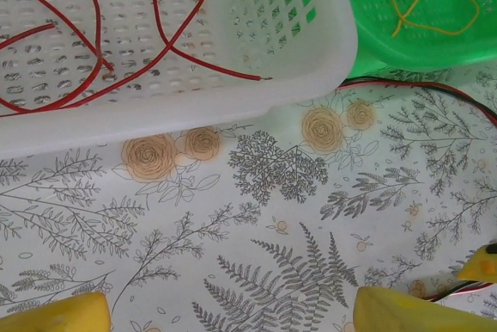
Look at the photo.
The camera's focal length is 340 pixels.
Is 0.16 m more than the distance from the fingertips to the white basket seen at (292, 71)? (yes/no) yes
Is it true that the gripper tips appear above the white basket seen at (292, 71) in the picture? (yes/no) no
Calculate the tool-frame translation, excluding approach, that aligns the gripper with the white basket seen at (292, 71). 0.033 m to the right, 0.048 m up
